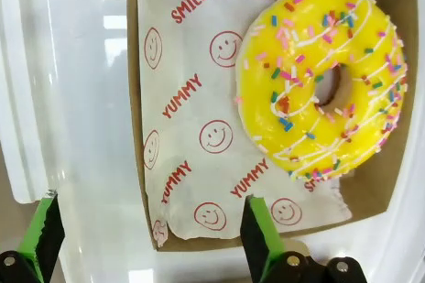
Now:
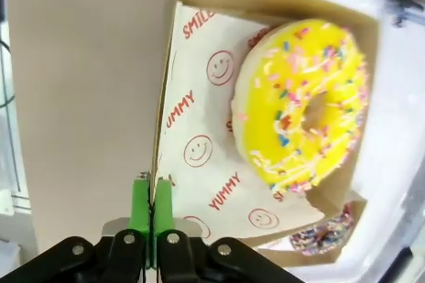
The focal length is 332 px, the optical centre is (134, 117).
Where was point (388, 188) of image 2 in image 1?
[398, 235]
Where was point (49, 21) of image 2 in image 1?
out of view
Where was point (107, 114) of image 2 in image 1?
out of view
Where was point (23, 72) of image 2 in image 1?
out of view
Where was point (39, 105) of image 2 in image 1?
out of view
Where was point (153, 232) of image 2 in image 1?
on the gripper
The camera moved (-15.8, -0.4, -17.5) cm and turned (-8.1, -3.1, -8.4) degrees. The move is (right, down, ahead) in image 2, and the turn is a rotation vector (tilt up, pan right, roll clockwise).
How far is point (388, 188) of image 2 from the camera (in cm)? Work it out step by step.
Same point in image 1: (398, 235)
Lens distortion: too large to triangulate
Depth by eye ≈ 37.0 cm
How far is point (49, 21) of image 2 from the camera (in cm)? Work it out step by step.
Same point in image 1: out of view, so can't triangulate
Depth by eye ≈ 34.2 cm
